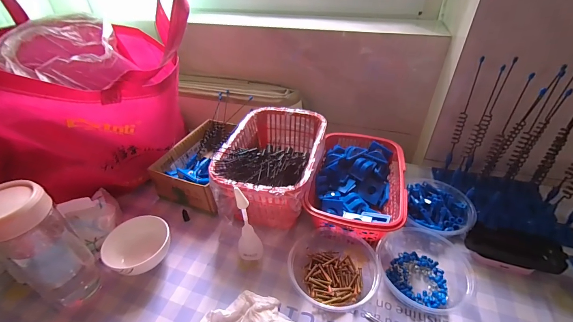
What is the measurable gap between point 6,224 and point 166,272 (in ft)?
0.648

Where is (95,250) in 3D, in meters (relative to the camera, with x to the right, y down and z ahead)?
(-0.275, 0.128, 0.399)

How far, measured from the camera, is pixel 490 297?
368 mm

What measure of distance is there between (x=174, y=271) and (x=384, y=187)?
36.5cm

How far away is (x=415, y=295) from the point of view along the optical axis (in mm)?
363

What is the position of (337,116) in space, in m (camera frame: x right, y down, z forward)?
(0.130, -0.116, 0.725)

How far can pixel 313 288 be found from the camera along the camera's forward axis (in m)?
0.371

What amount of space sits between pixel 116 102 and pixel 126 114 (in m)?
0.032

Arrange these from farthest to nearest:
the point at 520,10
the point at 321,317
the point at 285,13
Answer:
the point at 285,13 > the point at 520,10 > the point at 321,317

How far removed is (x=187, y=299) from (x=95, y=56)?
391 millimetres

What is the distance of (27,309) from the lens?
366 millimetres

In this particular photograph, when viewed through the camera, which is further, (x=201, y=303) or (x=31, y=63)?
(x=31, y=63)

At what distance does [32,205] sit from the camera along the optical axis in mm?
275

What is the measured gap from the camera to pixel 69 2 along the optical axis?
2.201 feet

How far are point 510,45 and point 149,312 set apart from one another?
0.628m

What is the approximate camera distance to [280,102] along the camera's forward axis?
593 millimetres

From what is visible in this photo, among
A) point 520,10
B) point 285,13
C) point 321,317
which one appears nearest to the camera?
point 321,317

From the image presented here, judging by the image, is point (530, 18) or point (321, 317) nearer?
point (321, 317)

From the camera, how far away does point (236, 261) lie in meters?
0.417

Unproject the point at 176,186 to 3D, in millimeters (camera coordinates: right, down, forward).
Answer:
(-186, 43, 469)

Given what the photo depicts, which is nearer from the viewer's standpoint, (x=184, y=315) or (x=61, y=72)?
(x=184, y=315)

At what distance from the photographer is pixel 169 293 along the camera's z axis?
15.07 inches

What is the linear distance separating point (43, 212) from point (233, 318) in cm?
24.3
